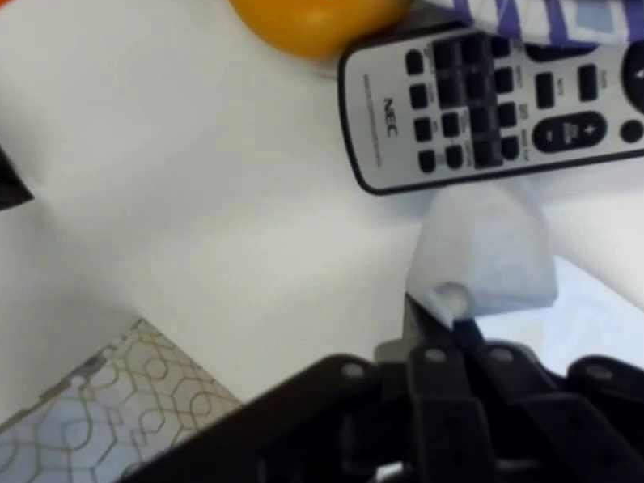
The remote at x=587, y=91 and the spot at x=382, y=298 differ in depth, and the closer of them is the remote at x=587, y=91.
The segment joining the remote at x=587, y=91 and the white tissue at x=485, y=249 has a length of 72 mm.
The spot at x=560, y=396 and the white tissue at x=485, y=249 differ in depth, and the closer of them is the spot at x=560, y=396.
